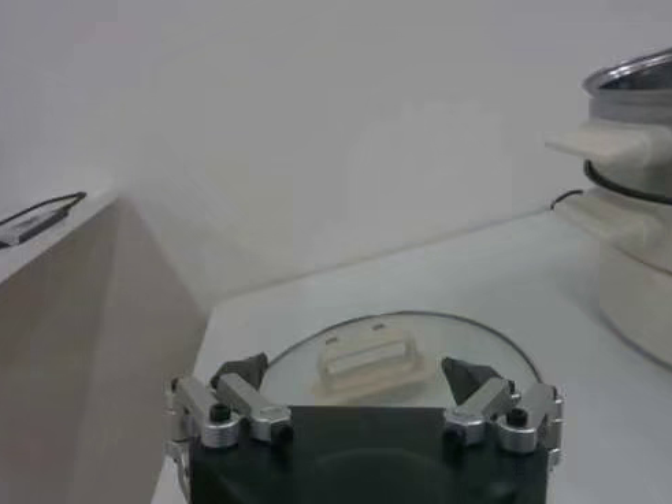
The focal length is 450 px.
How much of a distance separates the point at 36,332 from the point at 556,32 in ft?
2.88

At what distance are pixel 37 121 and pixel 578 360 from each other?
2.287 ft

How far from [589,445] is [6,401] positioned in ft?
2.78

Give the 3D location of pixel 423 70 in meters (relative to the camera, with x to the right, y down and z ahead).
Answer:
(0.118, -0.244, 0.605)

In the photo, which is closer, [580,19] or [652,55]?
[652,55]

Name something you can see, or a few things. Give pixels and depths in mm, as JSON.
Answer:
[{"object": "cream handle", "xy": [371, 362], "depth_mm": 393}]

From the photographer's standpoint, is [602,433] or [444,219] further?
[444,219]

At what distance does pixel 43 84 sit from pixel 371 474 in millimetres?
659

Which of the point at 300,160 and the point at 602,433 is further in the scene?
the point at 300,160

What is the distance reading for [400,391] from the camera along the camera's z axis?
408mm

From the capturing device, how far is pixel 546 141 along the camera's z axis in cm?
35.4

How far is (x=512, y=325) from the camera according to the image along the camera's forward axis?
0.46m

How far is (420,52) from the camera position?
59.6 centimetres

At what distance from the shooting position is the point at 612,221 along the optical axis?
0.34 m

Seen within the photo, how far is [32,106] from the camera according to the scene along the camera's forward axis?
1.927 ft

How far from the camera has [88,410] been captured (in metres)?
0.76

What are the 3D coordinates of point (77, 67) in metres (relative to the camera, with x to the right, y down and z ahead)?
(-0.332, -0.236, 0.575)

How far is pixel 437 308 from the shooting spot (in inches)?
20.59
